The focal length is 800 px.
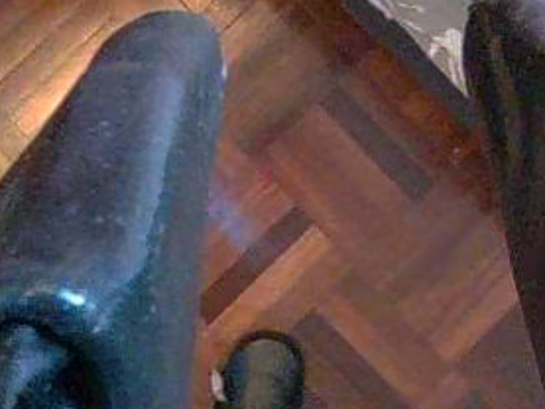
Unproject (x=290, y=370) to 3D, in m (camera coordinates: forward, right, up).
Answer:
(0.693, 0.015, -0.141)

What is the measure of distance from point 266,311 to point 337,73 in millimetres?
219

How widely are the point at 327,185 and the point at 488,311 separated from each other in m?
0.183

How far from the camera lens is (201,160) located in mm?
78

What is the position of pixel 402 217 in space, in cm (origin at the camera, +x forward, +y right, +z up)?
(69.3, 11.4, -1.1)

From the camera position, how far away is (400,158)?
68.7 centimetres

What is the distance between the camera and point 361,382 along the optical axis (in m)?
0.710

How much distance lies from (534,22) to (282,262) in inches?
24.64

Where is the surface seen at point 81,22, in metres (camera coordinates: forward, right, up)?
(0.679, -0.166, 0.159)

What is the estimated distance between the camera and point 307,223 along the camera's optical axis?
27.45 inches

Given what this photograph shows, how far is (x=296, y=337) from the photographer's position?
0.709 metres

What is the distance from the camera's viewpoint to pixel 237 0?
676mm

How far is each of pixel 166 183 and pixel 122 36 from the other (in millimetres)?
24

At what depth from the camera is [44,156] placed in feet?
0.215

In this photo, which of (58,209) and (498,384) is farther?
(498,384)

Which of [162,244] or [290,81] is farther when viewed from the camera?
[290,81]

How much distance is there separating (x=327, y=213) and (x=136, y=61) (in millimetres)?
624

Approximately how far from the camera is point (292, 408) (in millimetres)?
684

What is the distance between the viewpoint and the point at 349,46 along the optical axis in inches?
26.68

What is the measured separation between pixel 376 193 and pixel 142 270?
2.100 feet
